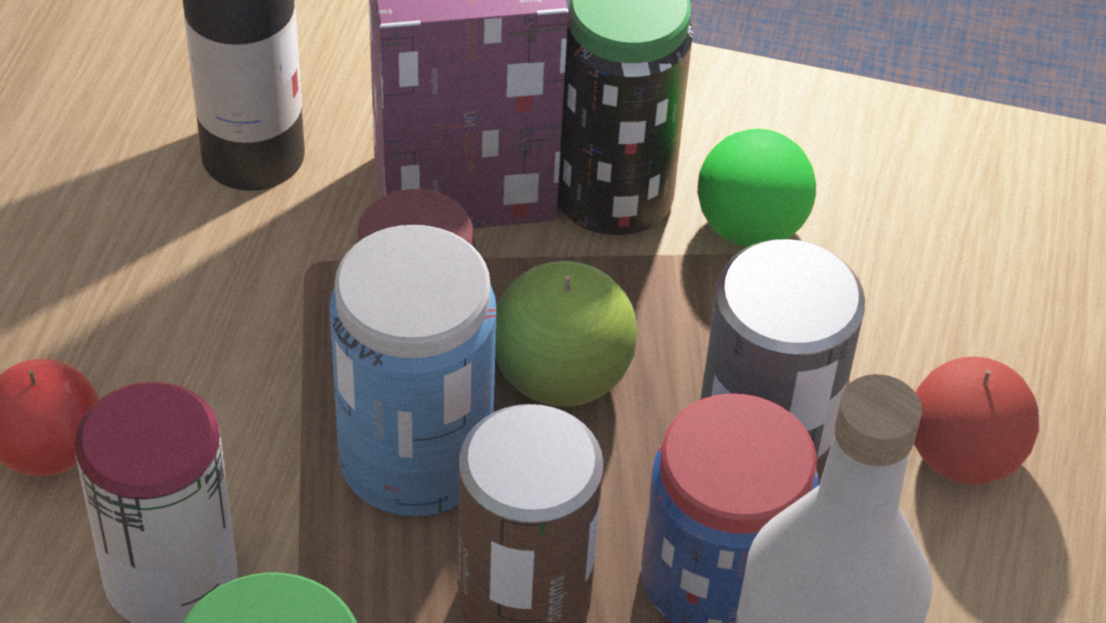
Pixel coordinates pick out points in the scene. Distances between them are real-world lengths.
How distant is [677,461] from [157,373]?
1.030 feet

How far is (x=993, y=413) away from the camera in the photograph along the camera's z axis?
3.739ft

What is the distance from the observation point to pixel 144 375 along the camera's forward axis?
3.964 feet

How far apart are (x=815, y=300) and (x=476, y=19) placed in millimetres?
226

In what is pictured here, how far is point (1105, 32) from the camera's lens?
2.327 m

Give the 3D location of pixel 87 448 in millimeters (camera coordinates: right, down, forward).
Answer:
(-212, 62, 1027)

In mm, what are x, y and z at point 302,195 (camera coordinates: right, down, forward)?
(-143, -66, 1295)

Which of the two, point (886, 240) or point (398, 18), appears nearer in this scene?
point (398, 18)

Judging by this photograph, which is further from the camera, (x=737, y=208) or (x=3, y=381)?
(x=737, y=208)

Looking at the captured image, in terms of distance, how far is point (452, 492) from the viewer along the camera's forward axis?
3.746ft

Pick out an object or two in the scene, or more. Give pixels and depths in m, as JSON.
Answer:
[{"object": "can", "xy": [786, 332], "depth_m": 1.100}]

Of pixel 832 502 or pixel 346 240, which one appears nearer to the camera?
pixel 832 502

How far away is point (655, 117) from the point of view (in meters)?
1.209

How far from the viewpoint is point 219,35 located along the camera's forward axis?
120.3 centimetres

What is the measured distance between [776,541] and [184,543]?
11.83 inches

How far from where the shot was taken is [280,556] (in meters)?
1.139

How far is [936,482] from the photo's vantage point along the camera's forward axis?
3.880 ft

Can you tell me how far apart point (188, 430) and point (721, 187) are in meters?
0.352
